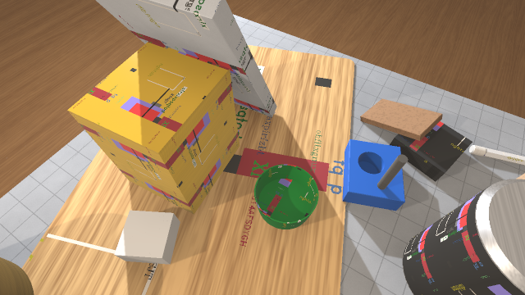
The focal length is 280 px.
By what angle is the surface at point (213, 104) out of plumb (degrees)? 0
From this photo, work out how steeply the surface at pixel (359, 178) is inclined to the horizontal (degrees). 0
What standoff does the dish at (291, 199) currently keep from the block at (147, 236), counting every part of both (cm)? 7.2
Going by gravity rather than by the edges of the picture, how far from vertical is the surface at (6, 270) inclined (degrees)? 3
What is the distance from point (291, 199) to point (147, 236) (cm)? 13.3
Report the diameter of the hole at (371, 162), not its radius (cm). 2.5
